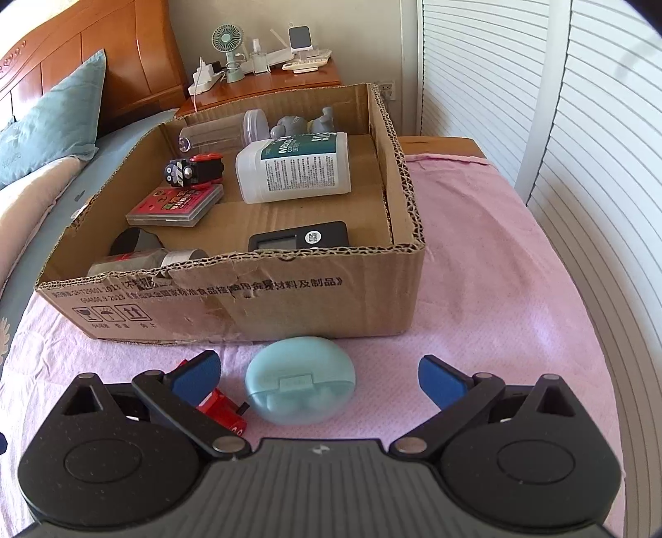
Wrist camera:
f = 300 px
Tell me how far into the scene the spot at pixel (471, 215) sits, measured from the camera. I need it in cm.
23.4 cm
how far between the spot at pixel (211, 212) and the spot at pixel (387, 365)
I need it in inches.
7.4 in
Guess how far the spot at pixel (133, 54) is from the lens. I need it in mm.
660 mm
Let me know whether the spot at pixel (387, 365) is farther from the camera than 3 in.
Yes
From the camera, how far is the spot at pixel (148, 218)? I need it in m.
0.241 m
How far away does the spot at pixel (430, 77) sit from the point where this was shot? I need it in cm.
85.3 cm
